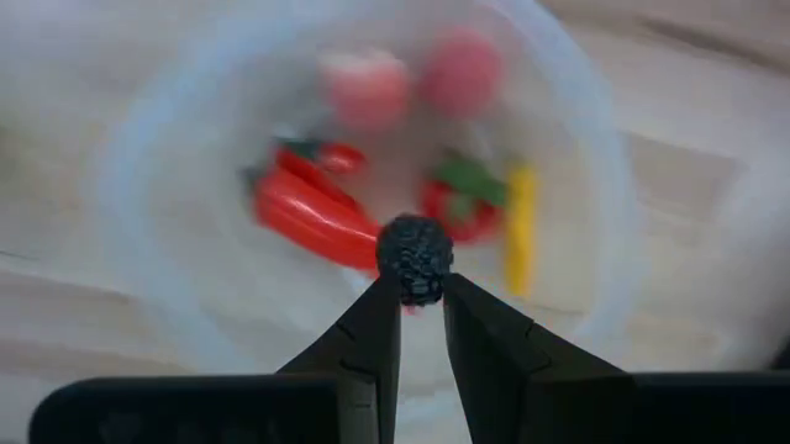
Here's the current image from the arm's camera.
Input: If a laser pointer's dot moved from the red pepper at pixel (x=310, y=216) to the tupperware on a screen displaying this picture, would it travel right or left?
Output: left
Input: Which word wrongly describes where the red pepper at pixel (x=310, y=216) is relative to the tupperware, right or left?
Output: left
